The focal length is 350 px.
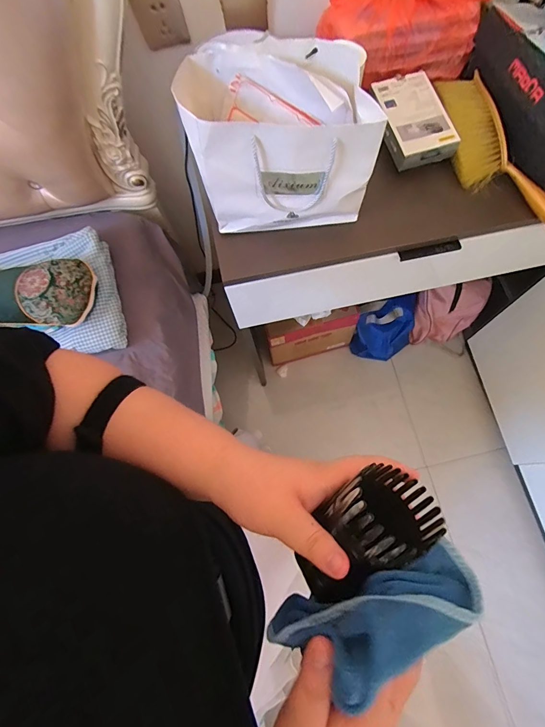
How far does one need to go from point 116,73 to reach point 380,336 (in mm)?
975

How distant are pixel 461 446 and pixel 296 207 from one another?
3.763 feet

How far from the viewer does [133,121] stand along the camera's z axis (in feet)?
2.547

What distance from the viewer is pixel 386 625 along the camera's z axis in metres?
0.173

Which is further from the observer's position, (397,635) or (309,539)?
(309,539)

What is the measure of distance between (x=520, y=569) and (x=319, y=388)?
948mm

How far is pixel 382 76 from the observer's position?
0.654 meters

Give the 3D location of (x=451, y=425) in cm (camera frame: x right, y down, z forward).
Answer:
(70.7, 24.6, 133.5)

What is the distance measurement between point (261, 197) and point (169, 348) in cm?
44.0

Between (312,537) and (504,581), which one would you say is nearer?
(312,537)

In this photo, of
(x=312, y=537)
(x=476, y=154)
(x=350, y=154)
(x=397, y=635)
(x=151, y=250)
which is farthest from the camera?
(x=151, y=250)

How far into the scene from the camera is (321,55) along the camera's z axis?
1.729 ft

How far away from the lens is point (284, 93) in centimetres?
53.0

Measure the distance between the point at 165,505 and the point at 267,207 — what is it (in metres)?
0.469

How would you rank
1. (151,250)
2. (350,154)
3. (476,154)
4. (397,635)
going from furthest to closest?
(151,250), (476,154), (350,154), (397,635)

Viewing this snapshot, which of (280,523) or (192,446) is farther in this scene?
(192,446)

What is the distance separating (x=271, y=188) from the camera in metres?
0.544

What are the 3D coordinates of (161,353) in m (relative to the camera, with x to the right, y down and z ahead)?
(-0.255, -0.022, 0.838)

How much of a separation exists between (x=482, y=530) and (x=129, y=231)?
1473 mm

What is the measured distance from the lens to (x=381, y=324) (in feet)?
3.953

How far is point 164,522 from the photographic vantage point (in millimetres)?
331

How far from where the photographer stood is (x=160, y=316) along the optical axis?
0.880 m

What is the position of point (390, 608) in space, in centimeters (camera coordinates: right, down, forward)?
(6.2, 12.7, 17.8)
